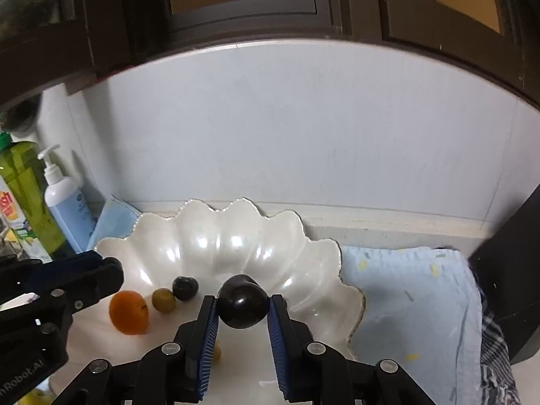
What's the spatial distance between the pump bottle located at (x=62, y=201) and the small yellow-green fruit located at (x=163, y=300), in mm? Estimated: 217 mm.
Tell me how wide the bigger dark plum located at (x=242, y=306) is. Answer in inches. The bigger dark plum located at (x=242, y=306): about 1.0 in.
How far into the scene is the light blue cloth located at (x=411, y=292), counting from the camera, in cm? Roughly 21.9 cm from the viewpoint.
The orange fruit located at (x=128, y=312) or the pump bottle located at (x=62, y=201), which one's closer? Pretty sure it's the orange fruit.
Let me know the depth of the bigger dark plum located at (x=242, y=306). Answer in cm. 11.0 cm, roughly.
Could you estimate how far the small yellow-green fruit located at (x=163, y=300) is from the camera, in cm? It's about 24.0 cm away.
